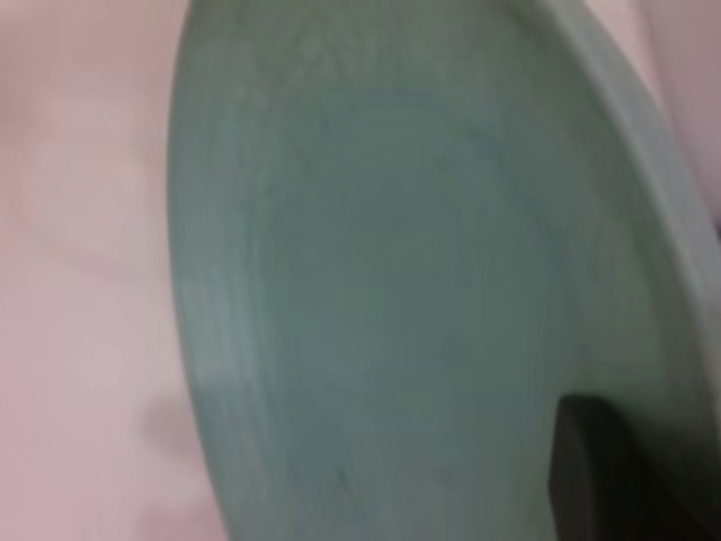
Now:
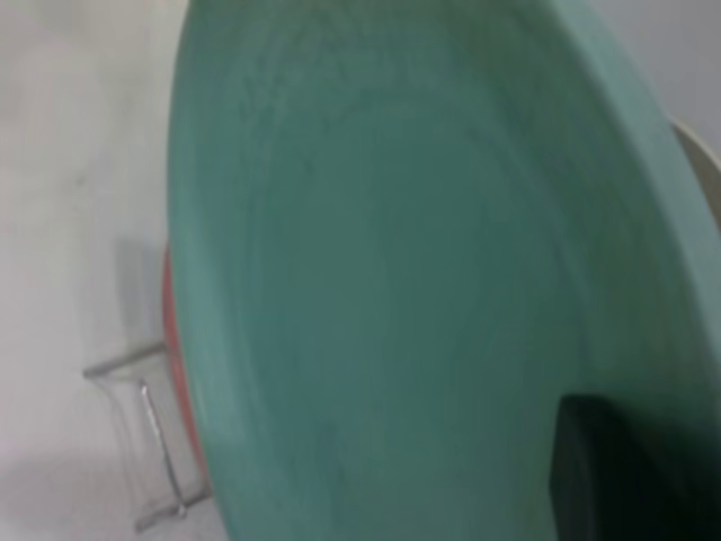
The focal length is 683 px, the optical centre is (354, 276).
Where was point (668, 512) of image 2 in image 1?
on the gripper
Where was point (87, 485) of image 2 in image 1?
out of view
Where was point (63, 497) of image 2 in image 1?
out of view
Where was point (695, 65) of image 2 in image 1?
out of view
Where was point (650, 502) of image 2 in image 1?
on the gripper
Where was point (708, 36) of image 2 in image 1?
out of view
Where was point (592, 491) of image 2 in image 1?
on the gripper
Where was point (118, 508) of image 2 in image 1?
out of view
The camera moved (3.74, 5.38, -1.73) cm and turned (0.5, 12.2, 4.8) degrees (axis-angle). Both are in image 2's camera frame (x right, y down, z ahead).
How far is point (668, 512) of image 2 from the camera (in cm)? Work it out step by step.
Same point in image 1: it moves with the camera, so can't triangulate
Depth by eye ~ 8.8 cm
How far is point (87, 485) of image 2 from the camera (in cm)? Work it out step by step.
Same point in image 1: out of view, so can't triangulate
Depth by eye ~ 35.7 cm
